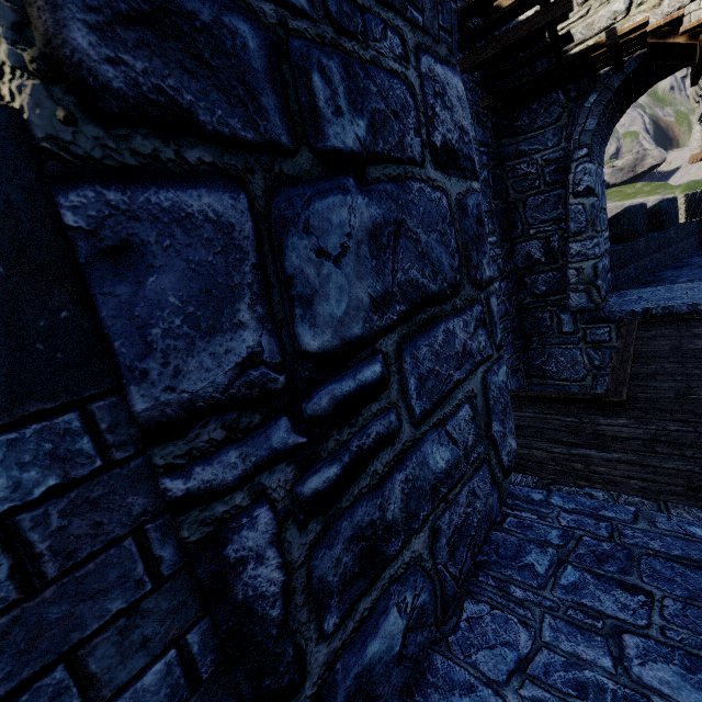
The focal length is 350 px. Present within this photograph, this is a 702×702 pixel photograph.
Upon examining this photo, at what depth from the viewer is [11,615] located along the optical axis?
617 millimetres

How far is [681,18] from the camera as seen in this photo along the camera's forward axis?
461cm

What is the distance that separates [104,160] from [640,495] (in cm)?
305

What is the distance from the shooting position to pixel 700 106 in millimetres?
38750

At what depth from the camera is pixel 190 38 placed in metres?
0.86

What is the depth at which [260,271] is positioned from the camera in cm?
98

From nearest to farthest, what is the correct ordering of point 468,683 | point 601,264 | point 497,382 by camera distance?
point 468,683
point 497,382
point 601,264

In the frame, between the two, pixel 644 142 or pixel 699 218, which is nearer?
pixel 699 218

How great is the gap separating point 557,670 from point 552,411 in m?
2.42

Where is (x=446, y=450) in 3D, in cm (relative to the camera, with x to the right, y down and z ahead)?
(49, 50, 178)

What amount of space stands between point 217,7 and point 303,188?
0.47 meters

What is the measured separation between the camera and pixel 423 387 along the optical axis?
64.1 inches

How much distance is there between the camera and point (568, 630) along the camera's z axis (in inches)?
61.4

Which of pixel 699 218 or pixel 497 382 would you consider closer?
pixel 497 382

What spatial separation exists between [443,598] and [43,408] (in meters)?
1.84

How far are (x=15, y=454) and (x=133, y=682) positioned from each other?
555 mm

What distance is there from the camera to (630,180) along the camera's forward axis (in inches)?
2653

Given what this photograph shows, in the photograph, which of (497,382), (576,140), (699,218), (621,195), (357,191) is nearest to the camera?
(357,191)

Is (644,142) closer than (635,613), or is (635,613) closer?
(635,613)

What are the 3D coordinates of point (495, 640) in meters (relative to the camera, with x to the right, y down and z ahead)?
(0.65, 1.31, 1.59)

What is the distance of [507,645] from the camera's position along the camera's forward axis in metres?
1.55

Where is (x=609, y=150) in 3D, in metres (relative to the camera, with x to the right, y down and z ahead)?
(55.43, -42.95, 75.31)

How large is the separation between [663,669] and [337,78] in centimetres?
254
